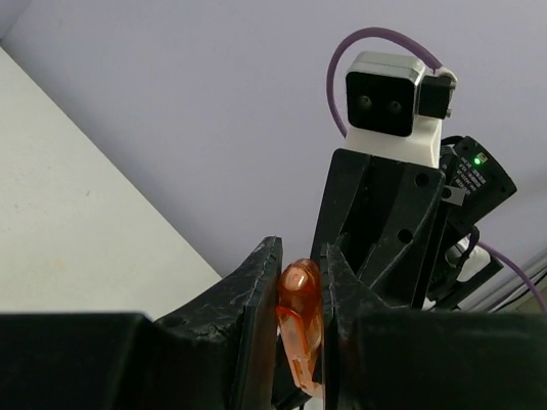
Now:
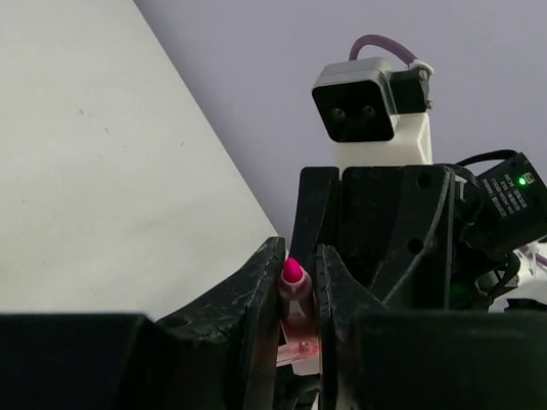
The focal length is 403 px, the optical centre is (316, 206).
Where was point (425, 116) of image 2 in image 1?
moved
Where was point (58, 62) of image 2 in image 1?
out of view
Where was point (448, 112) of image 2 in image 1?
hidden
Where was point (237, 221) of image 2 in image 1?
[163, 257]
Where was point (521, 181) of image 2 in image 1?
moved
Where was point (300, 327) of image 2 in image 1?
moved
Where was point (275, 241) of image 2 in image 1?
on the gripper
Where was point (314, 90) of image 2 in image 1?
moved
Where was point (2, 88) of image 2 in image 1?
out of view
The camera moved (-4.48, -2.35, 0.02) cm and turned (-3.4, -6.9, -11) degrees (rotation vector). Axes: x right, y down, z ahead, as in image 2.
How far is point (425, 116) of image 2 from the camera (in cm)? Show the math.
Match in image 1: it moved, so can't triangulate
Depth by eye ≈ 22.5 cm
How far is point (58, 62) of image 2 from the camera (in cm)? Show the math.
Match in image 1: out of view, so can't triangulate
Depth by eye ≈ 51.5 cm
